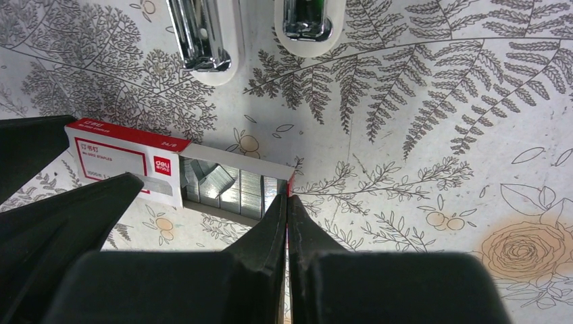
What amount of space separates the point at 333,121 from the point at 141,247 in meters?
0.174

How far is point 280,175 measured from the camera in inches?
5.57

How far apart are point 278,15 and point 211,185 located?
0.297 ft

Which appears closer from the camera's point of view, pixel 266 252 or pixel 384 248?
pixel 266 252

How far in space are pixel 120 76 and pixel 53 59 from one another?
0.040 metres

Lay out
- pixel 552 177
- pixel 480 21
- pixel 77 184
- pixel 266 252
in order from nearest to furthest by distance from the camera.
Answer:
pixel 266 252
pixel 480 21
pixel 552 177
pixel 77 184

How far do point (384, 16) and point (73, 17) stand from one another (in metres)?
0.146

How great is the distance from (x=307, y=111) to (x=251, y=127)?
31 mm

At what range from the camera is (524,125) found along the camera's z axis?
12.1cm

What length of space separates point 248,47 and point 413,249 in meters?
0.138

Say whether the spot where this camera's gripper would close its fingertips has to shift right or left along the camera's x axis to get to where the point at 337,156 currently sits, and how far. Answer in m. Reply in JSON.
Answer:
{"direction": "right", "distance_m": 0.025}

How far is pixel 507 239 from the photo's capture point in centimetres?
14.9

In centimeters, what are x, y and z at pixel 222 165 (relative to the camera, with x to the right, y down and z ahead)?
(-3.4, 0.0, 14.8)

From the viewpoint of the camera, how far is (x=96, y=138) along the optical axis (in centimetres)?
15.6

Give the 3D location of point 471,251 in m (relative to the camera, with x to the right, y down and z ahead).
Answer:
(0.099, 0.047, 0.157)

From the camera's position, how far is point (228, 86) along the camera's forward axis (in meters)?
0.141

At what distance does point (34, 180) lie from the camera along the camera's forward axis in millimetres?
207

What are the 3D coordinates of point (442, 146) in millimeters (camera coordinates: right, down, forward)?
(70, -9, 133)

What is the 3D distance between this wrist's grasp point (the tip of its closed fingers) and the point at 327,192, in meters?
0.024

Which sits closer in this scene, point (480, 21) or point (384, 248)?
point (480, 21)

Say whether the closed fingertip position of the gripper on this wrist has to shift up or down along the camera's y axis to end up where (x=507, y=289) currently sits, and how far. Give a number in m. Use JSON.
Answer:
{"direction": "down", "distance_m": 0.053}

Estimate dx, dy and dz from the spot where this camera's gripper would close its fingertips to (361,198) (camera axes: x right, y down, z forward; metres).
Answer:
(0.039, 0.000, 0.007)

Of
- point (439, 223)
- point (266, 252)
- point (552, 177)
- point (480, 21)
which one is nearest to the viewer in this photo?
point (266, 252)

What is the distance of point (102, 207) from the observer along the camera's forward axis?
0.440 ft

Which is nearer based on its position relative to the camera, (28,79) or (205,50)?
(205,50)

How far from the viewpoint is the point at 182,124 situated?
15.8cm

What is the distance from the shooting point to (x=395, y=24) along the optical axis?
0.373 ft
